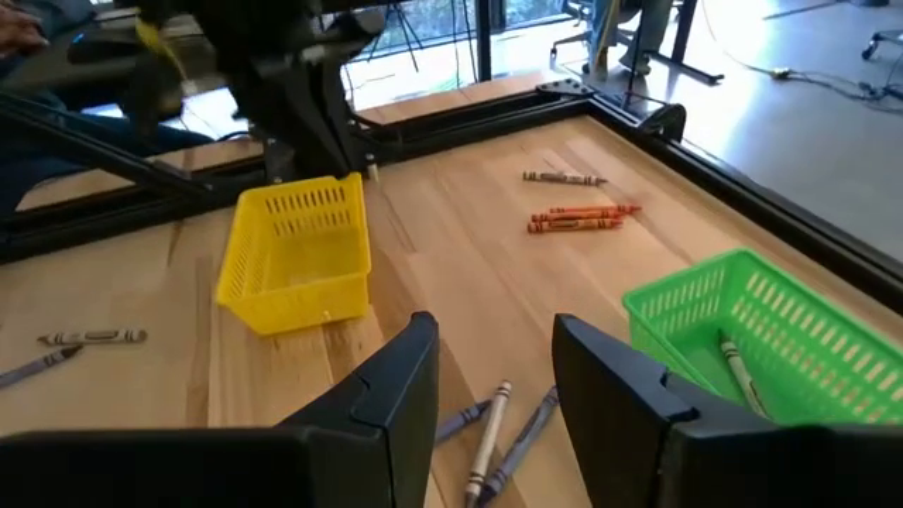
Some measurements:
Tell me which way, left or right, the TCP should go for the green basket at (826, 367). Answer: Right.
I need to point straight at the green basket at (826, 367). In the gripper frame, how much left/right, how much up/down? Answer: Right 22.2 cm, down 11.4 cm.
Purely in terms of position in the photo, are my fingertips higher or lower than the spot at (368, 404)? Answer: Higher.
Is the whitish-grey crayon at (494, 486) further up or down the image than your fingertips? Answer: Down.
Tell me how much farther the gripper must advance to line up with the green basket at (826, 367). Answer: Roughly 15.0 cm.
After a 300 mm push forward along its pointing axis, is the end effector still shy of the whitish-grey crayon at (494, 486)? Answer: No.
